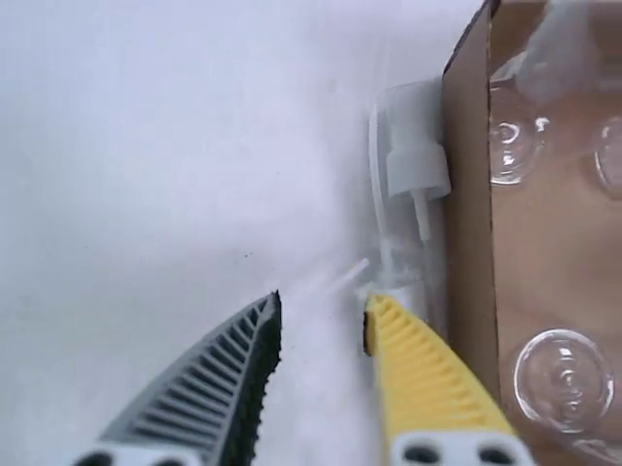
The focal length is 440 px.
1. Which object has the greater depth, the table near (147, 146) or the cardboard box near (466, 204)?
Probably the table.
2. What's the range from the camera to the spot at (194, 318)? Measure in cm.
16.8 centimetres or so.
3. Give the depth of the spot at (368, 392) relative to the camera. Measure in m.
The camera is 0.165 metres from the spot at (368, 392).
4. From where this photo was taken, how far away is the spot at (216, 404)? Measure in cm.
I'd say 8.7 centimetres.
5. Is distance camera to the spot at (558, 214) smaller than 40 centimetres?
Yes
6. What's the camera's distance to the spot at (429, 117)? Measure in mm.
165 millimetres from the camera.
